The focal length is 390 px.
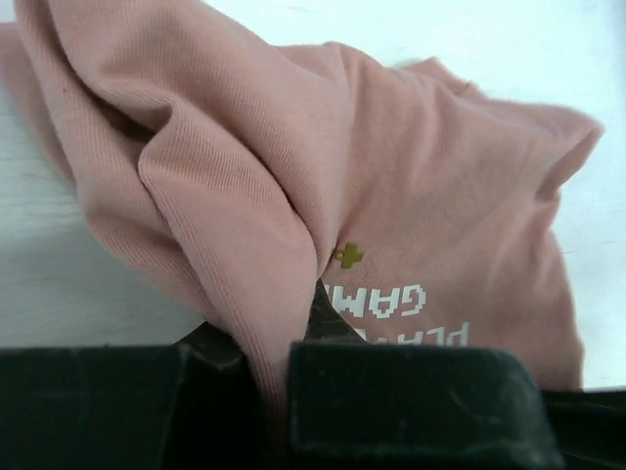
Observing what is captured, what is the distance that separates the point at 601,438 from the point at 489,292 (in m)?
0.080

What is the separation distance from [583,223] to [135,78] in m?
0.284

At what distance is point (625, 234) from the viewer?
281 mm

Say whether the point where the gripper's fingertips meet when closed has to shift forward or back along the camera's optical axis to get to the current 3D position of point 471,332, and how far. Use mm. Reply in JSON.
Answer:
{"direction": "forward", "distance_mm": 51}

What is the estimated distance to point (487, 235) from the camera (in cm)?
20.4

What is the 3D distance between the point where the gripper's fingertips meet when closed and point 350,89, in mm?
84

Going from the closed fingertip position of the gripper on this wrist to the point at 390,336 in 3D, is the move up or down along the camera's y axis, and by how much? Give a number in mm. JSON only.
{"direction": "down", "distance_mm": 28}

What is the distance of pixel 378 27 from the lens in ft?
0.610

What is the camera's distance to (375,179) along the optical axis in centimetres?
16.7

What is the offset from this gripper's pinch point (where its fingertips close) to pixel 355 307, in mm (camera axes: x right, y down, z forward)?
(27, 13, 16)

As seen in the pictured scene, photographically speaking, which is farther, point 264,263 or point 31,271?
point 31,271

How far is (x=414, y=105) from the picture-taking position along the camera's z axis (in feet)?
0.566

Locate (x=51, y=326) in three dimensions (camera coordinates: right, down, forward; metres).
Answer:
(-0.082, 0.028, 0.123)

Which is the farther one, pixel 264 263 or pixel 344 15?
pixel 344 15

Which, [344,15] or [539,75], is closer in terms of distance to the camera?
[344,15]

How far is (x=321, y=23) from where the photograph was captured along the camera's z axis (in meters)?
0.171

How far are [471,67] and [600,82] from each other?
131mm

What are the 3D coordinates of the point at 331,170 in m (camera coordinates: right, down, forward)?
(0.009, -0.023, 0.129)

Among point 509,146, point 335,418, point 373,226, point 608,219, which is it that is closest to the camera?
point 335,418

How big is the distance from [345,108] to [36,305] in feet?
0.423

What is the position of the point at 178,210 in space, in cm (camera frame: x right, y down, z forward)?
(-3.0, -0.7, 9.0)

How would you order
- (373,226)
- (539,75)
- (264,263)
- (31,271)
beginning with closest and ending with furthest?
(264,263), (31,271), (373,226), (539,75)

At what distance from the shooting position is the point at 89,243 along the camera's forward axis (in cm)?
12.8

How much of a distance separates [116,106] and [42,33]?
0.099 ft

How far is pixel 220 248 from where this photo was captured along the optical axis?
3.49 inches

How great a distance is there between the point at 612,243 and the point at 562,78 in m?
0.122

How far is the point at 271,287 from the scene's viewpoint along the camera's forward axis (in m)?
0.092
